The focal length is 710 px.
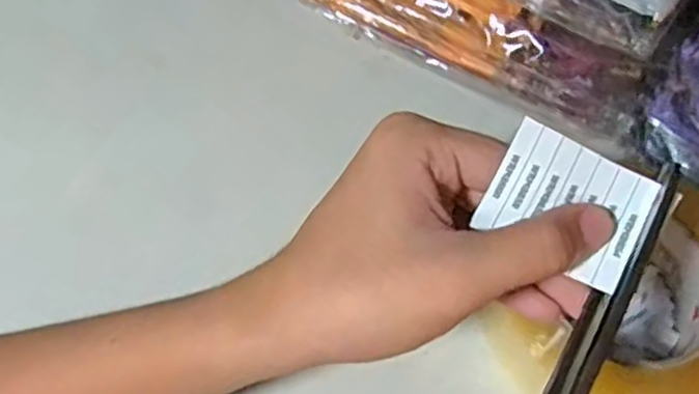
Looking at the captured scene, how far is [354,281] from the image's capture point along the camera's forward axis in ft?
0.782

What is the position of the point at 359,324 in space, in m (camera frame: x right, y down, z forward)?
(0.003, 0.043, 0.238)

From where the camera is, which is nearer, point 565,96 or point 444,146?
point 444,146

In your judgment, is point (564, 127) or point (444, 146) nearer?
point (444, 146)

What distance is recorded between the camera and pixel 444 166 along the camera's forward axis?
0.252m

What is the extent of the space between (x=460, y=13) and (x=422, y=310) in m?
0.193

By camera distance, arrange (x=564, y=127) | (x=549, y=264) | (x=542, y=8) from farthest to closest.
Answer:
(x=564, y=127) → (x=542, y=8) → (x=549, y=264)

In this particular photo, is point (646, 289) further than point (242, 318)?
Yes

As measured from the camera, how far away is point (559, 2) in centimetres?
33.7

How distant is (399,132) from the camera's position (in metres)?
0.253

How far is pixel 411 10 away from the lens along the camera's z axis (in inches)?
15.03

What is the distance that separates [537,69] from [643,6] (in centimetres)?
8.9

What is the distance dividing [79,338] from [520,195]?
0.563 feet

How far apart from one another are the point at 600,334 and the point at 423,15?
0.203m

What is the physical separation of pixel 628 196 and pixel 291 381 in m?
0.175

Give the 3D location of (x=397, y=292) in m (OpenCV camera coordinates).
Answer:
(0.016, 0.031, 0.232)

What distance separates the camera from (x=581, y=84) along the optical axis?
0.355 meters

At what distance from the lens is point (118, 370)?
0.257 m

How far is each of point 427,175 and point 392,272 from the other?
1.50 inches

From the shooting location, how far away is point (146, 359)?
25.5 cm

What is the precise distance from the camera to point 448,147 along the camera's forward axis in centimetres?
25.3

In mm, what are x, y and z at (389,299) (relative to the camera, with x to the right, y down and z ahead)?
(13, 34, 233)

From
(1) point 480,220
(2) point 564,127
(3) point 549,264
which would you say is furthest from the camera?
(2) point 564,127
